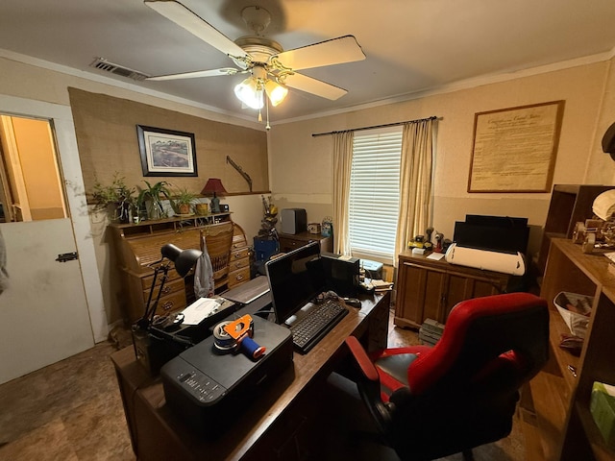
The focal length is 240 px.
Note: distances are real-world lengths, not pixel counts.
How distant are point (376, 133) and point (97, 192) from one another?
305 cm

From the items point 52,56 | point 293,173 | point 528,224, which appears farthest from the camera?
point 293,173

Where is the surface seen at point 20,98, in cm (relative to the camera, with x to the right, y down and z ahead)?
(-222, -102, 186)

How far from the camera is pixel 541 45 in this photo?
171 cm

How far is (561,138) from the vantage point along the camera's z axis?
2.07 metres

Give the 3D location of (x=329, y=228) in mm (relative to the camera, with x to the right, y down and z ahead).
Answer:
(315, -35, 3506)

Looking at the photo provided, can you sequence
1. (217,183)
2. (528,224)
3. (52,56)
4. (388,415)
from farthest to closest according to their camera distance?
1. (217,183)
2. (528,224)
3. (52,56)
4. (388,415)

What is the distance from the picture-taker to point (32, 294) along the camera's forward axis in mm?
2041

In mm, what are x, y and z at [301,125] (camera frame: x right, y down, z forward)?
(-94, -1577, 3607)

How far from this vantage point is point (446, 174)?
2.62 m

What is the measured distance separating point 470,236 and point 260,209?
2904 mm

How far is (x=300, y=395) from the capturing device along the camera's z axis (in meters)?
0.94

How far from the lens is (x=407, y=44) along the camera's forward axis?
66.6 inches

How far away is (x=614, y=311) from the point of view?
2.67ft

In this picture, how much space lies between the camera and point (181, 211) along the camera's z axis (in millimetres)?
2744

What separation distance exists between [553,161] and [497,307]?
225 centimetres

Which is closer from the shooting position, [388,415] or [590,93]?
[388,415]

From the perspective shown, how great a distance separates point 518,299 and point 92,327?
3.32 metres

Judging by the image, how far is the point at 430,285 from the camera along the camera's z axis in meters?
2.41

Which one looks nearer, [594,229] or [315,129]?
[594,229]

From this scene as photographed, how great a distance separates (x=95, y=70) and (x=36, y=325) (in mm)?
2269

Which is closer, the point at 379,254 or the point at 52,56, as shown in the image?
the point at 52,56

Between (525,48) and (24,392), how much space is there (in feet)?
15.1
